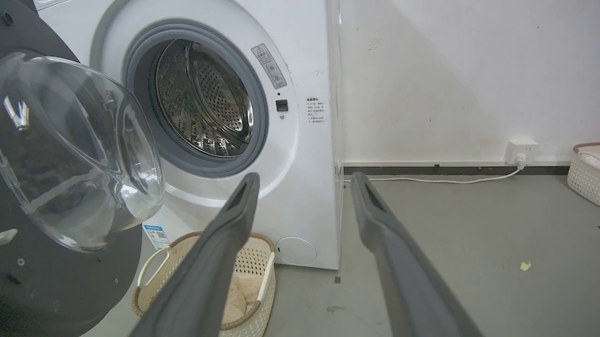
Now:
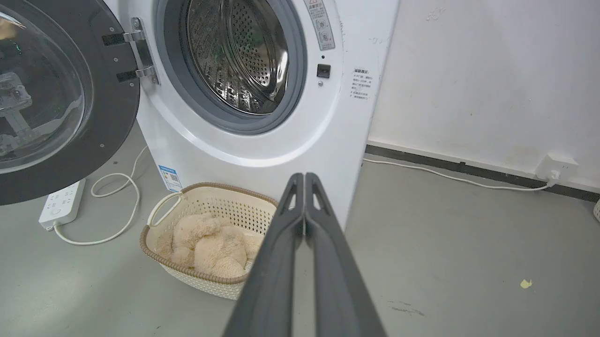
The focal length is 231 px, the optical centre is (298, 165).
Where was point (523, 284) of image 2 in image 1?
[523, 267]
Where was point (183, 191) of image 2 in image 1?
[170, 245]
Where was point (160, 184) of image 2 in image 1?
[149, 245]
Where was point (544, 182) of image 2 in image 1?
[515, 167]
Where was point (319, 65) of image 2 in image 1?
[277, 101]
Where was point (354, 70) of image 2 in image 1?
[307, 99]
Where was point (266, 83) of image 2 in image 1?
[240, 128]
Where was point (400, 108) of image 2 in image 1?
[367, 128]
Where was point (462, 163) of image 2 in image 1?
[436, 165]
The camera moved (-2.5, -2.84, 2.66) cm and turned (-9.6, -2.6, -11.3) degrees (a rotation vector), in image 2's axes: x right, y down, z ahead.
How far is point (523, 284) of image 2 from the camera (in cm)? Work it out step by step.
Match in image 1: (523, 267)
Lens distortion: too large to triangulate
Depth by eye ≈ 58.0 cm
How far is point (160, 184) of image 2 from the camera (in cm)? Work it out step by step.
Match in image 1: (149, 245)
Lens distortion: small
Corrected for the turn = (149, 245) rotated by (9.6, 2.6, 11.3) degrees = (160, 175)
Shift in y = 175 - 184 = -9 px, too small to triangulate
Depth by eye ≈ 85.9 cm
